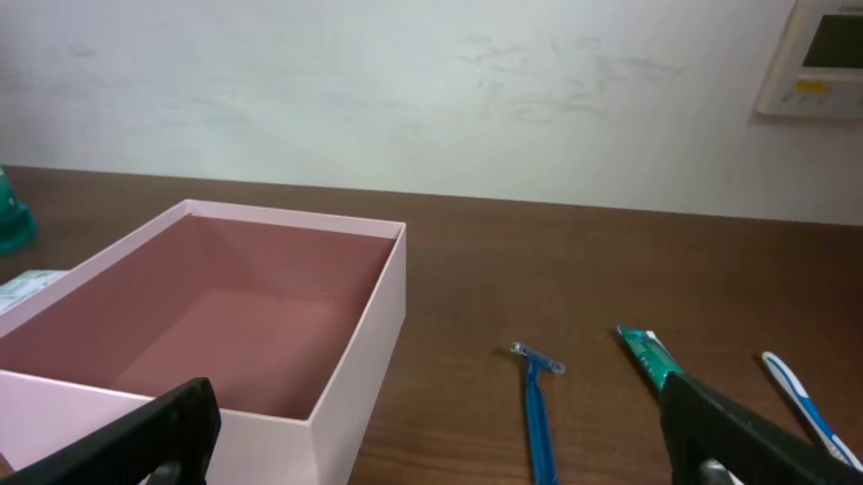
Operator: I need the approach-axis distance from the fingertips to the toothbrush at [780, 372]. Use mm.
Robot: About 189 millimeters along the axis.
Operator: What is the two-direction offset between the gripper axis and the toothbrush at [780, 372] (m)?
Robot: It's 0.267 meters to the right and 0.157 meters down in the gripper's frame.
